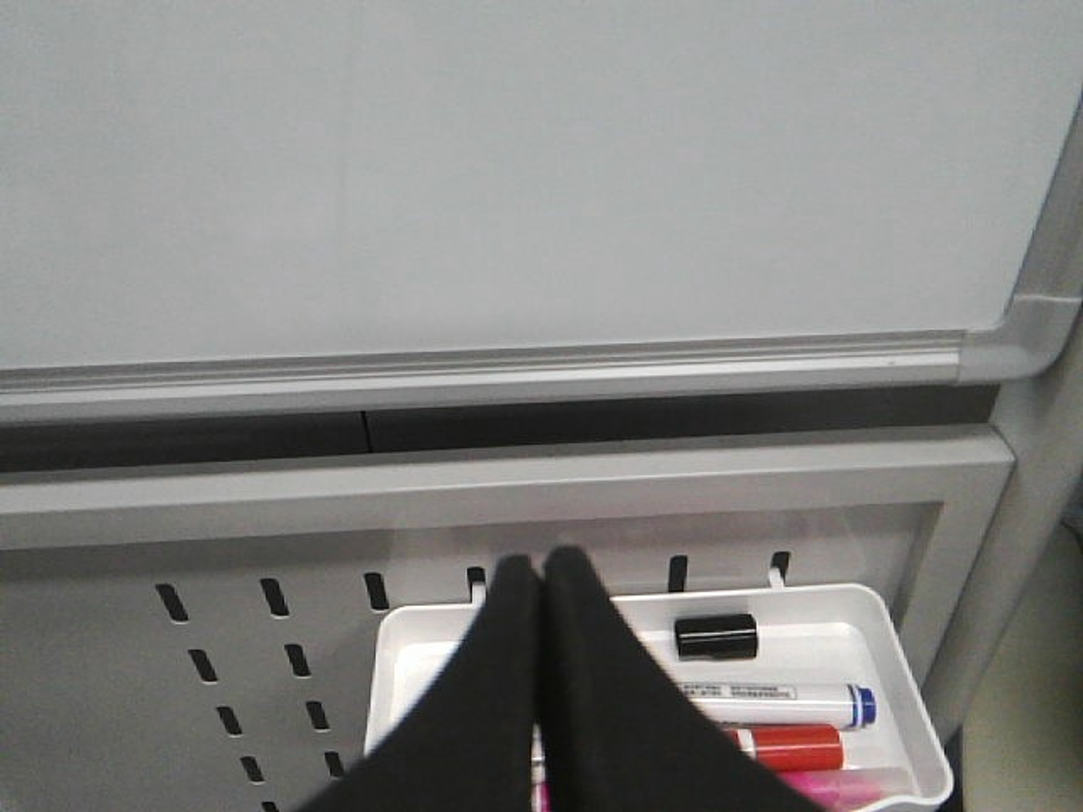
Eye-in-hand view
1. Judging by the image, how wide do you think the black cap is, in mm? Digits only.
18
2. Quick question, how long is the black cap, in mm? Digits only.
32
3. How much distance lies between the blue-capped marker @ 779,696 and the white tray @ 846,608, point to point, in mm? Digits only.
49
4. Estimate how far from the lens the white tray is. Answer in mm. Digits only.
334
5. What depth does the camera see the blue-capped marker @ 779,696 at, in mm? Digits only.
310
